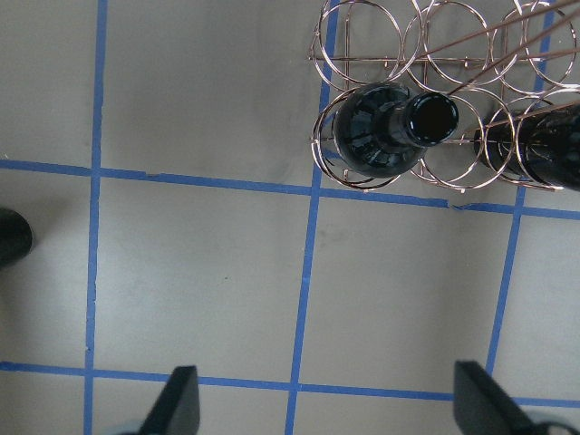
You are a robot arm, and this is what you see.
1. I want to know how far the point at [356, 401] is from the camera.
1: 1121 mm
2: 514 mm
2
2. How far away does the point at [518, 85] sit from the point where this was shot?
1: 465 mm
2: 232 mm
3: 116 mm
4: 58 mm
1
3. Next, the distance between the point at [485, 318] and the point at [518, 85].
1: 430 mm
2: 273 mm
2
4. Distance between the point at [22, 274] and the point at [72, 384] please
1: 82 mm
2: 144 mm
2
